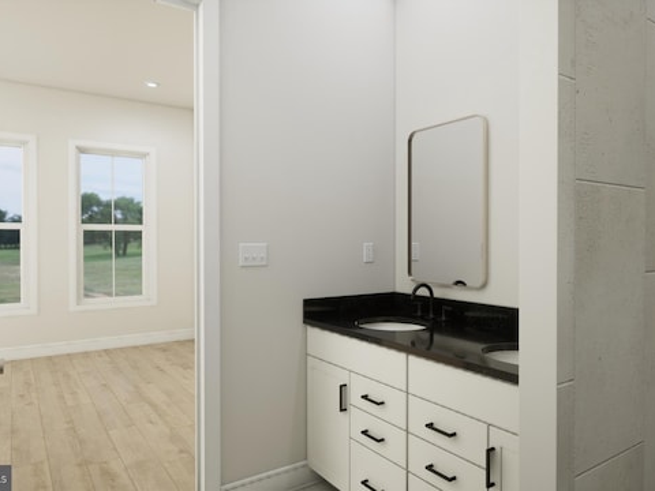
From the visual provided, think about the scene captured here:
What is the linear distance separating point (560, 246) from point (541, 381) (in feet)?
0.87

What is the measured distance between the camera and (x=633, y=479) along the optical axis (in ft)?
3.26

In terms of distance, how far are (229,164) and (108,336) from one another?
421 centimetres

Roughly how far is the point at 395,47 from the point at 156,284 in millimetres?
4280

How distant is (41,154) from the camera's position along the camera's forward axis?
5335mm

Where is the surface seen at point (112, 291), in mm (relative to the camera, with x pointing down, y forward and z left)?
(535, 5927, 2499)

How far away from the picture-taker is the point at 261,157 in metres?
2.41

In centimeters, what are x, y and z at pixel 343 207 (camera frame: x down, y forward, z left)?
(-21, 266, -9)

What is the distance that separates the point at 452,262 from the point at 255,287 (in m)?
0.99

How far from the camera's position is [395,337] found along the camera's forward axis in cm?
199

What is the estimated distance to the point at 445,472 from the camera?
5.60 ft

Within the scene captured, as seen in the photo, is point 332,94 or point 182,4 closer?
point 182,4

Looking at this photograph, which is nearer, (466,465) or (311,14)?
(466,465)

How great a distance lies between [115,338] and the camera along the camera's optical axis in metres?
5.77

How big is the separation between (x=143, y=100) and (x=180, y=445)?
13.7 ft

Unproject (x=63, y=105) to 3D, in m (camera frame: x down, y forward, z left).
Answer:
(-1.49, 5.45, 2.80)

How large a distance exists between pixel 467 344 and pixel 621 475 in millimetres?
917

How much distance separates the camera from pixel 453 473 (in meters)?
1.68

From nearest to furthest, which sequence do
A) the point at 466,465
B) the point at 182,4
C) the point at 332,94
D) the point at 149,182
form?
the point at 466,465 < the point at 182,4 < the point at 332,94 < the point at 149,182

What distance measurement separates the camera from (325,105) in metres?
2.59

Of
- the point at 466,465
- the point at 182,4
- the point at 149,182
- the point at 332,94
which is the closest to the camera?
the point at 466,465

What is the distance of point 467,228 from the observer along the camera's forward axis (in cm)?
236
